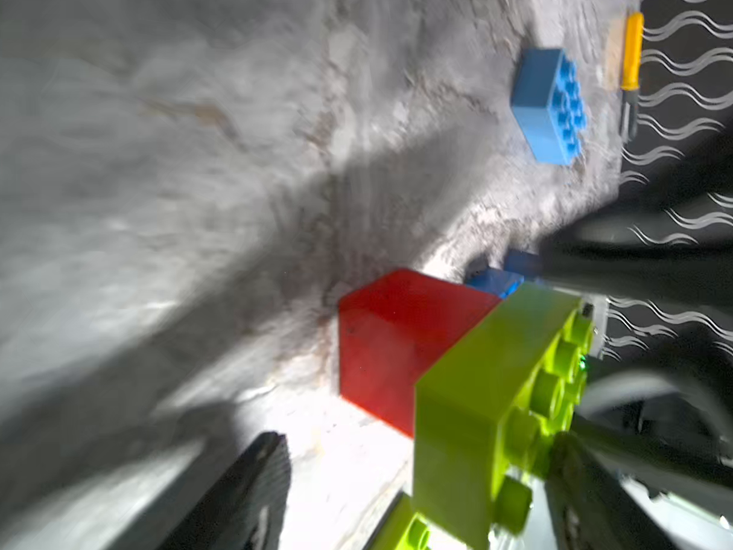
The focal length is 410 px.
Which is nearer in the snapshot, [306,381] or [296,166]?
[296,166]

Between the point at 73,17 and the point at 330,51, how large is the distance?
0.170 ft

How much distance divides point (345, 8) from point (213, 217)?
0.06m

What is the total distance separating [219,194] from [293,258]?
2.5 centimetres

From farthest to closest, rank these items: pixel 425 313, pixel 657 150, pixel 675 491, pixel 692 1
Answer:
pixel 657 150, pixel 692 1, pixel 675 491, pixel 425 313

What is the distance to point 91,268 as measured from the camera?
7.2cm

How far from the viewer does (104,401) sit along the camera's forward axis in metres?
0.08

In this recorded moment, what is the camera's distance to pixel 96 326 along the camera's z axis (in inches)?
2.95

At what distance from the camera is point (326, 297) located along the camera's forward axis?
11.7 cm

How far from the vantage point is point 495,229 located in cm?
20.7

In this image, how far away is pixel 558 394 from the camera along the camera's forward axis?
0.307 ft

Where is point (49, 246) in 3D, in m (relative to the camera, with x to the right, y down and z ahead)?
(-0.046, -0.004, 0.067)

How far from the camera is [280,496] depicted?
4.08 inches

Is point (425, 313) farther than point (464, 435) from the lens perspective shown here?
Yes

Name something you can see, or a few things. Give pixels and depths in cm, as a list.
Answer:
- lime green brick (480,423): 7.8 cm
- red brick (393,342): 11.2 cm
- yellow-handled screwdriver (631,51): 39.2 cm

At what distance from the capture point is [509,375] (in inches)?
3.41

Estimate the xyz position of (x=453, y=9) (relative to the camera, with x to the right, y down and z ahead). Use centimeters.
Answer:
(3.1, -8.9, 13.2)

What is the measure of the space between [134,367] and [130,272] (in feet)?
0.06
